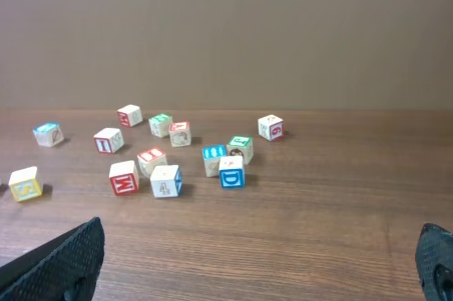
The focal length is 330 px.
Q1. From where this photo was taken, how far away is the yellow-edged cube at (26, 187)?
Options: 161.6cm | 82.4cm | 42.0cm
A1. 42.0cm

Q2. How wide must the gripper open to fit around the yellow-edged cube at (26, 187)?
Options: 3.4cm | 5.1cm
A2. 3.4cm

